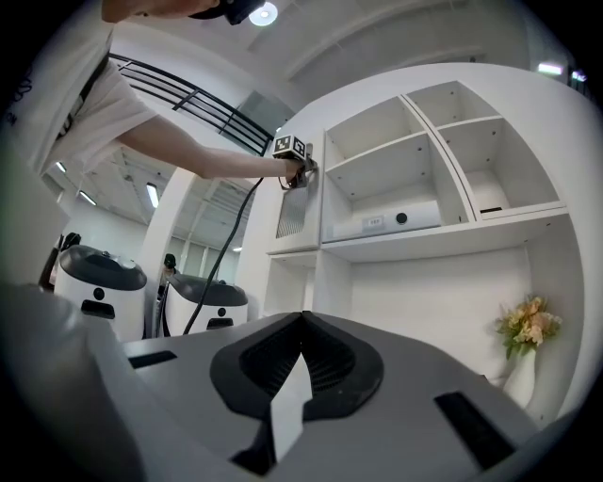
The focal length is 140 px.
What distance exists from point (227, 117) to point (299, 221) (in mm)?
2653

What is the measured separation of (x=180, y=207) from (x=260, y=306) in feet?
4.065

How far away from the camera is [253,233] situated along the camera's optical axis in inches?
55.92

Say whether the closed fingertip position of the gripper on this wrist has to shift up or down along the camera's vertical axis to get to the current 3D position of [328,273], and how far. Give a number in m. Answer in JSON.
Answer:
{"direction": "down", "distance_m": 0.048}

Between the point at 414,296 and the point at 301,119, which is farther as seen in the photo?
the point at 301,119

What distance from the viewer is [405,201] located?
1.650 feet

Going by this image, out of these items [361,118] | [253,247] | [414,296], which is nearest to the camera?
[414,296]

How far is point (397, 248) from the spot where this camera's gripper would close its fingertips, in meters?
0.355

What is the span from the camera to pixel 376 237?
12.70 inches

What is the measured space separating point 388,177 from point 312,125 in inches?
51.99

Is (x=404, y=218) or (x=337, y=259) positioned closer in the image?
(x=404, y=218)

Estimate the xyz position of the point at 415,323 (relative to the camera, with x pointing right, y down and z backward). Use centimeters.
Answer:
(37.2, 26.9, -35.9)

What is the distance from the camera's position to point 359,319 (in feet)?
1.621

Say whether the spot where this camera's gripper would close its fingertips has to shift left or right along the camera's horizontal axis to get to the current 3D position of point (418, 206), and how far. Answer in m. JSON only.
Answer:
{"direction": "right", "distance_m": 0.266}

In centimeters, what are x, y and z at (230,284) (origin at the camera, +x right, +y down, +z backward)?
(-46.0, 27.4, -83.6)

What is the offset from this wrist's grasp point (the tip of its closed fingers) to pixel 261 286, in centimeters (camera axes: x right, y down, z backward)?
(-30.6, 29.1, -93.8)

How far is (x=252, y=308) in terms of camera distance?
3.431 ft

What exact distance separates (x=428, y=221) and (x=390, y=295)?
31.5 cm

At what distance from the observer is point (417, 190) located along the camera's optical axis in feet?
1.551

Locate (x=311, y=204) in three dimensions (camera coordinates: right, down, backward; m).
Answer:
(0.033, -0.135, -0.504)

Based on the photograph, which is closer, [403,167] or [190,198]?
[403,167]

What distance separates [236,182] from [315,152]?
1511mm

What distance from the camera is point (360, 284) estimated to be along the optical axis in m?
0.537

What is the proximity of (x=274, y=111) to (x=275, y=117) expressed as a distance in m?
0.205

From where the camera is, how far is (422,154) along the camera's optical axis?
35.2cm

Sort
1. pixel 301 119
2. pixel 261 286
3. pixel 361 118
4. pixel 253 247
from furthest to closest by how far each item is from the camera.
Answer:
pixel 301 119
pixel 253 247
pixel 261 286
pixel 361 118

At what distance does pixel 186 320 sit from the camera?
55.4 cm
